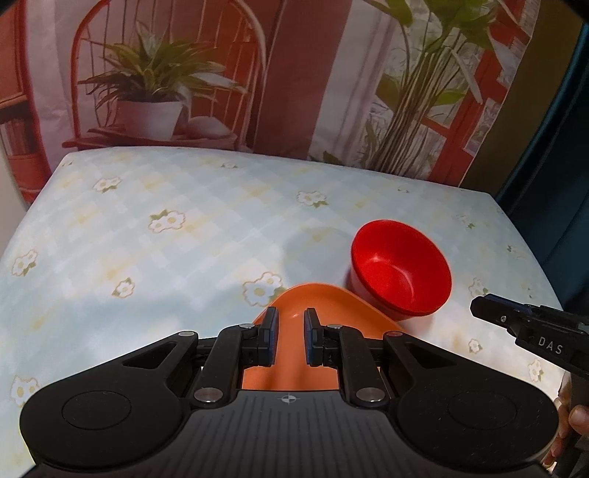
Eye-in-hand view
- Which has more distance from the camera: the tablecloth at 147,239 or the spot at 116,133?
- The spot at 116,133
- Tell me if the spot at 249,170 is farther away than the orange plate at 324,305.
- Yep
- Camera distance of the spot at 262,85?
- 406 mm
- How far is the spot at 423,67 from me, looking through this camera?
- 365 mm
- nearer the camera? the spot at 464,234 or the spot at 319,359
- The spot at 319,359
